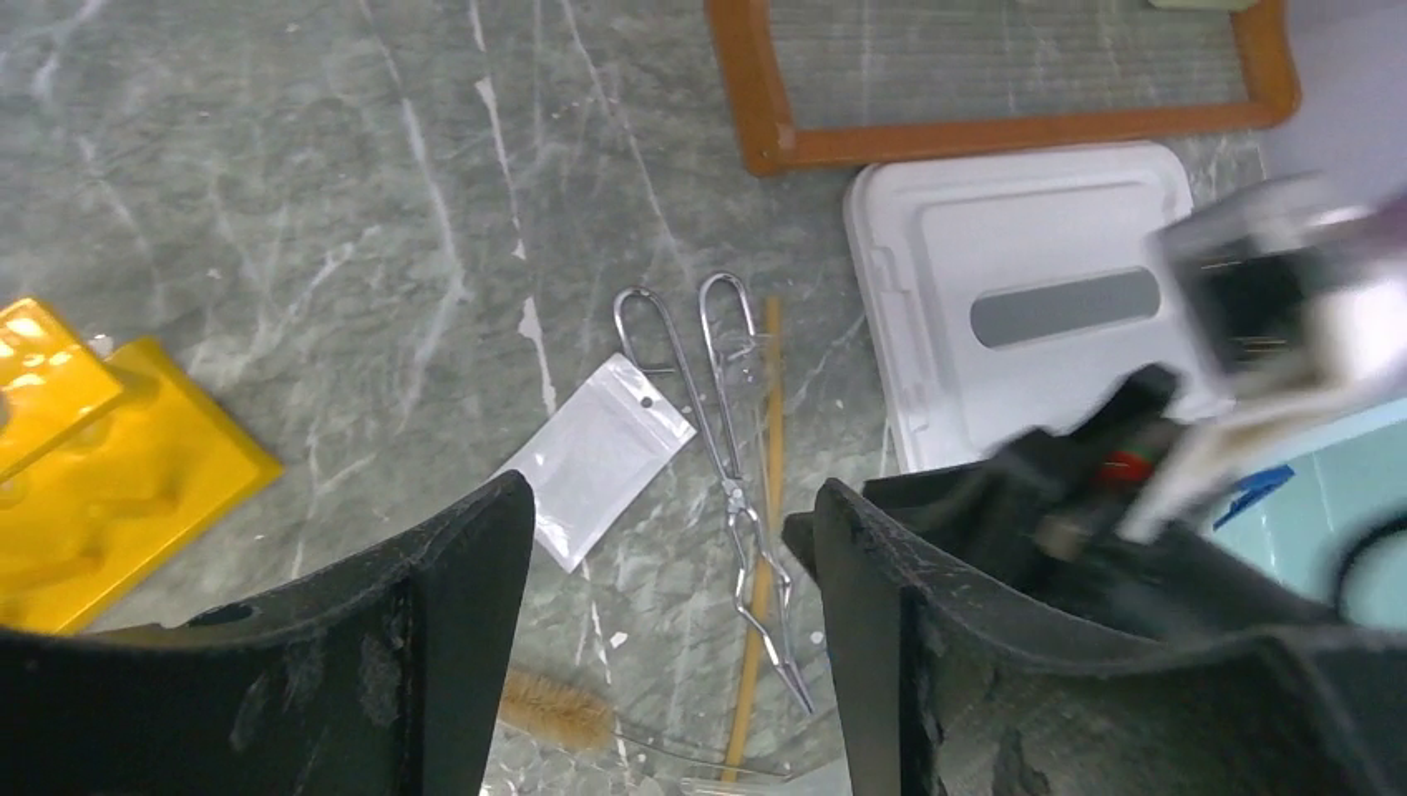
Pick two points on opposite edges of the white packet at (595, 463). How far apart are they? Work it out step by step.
Actual span: about 5.9 cm
Opposite edges: (549, 418), (633, 500)
Apparent span = sqrt((633 - 549)^2 + (500 - 418)^2) = 117 px
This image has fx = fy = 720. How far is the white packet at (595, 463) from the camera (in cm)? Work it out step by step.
Depth = focal length * actual span / apparent span = 720 * 5.9 / 117 = 36.3 cm
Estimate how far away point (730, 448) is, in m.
0.387
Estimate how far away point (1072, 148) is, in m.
0.481
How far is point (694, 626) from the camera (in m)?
0.372
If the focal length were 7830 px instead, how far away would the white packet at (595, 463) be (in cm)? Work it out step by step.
Depth = focal length * actual span / apparent span = 7830 * 5.9 / 117 = 394.8 cm
